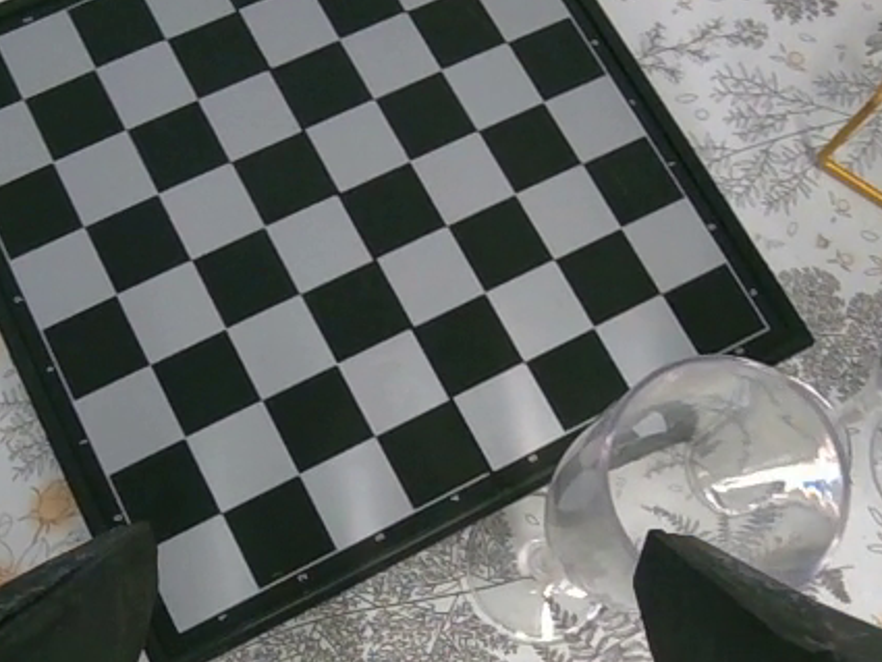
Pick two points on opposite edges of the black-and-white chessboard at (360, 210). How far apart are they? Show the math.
Real size ~ 31.2 cm
Edge pixels: (19, 367), (644, 81)
Size in the image = sqrt((644 - 19)**2 + (367 - 81)**2) = 687 px
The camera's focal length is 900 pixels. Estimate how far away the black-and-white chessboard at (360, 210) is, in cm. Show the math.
Depth = focal length * real size / size in the image = 900 * 31.2 / 687 = 40.9 cm
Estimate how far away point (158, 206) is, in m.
0.396
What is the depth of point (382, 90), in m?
0.414
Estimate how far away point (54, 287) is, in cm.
38.5
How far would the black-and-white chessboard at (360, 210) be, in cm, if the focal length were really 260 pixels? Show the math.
Depth = focal length * real size / size in the image = 260 * 31.2 / 687 = 11.8 cm
